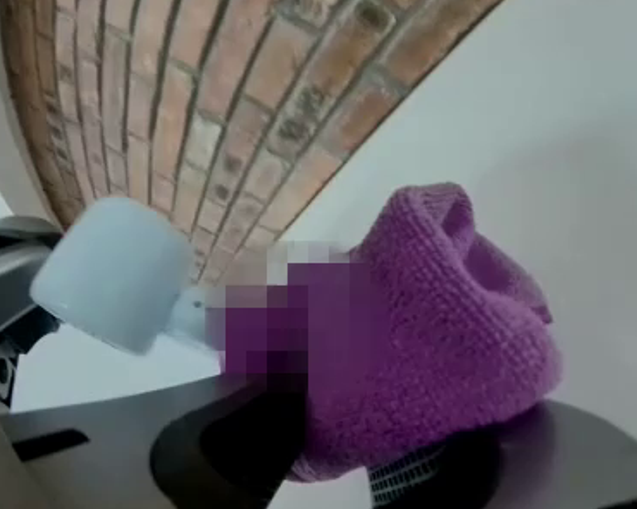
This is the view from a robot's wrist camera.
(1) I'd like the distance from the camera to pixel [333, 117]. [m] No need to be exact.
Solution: About 0.31 metres
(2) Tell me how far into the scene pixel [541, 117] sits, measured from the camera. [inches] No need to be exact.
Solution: About 5 inches
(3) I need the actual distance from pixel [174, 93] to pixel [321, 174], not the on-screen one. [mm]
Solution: About 251 millimetres
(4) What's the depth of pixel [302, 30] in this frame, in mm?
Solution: About 223 millimetres
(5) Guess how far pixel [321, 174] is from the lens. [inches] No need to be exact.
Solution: About 15 inches
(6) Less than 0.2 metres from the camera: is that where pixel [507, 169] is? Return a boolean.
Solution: True
